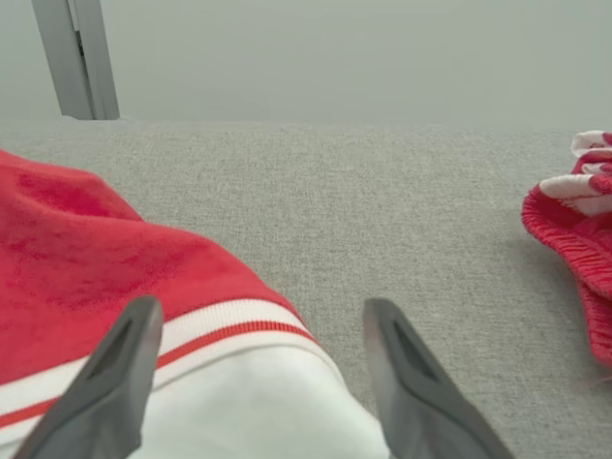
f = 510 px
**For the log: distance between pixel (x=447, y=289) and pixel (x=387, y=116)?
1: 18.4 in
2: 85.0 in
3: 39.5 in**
1

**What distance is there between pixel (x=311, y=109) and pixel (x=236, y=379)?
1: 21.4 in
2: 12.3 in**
1

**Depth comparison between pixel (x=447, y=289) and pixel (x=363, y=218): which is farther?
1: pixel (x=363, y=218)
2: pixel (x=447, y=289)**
1

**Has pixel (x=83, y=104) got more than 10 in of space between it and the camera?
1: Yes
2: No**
1

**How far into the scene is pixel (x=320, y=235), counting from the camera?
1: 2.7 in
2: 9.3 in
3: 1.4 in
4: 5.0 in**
2

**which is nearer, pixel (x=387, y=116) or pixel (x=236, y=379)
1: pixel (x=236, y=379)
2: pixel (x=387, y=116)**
1

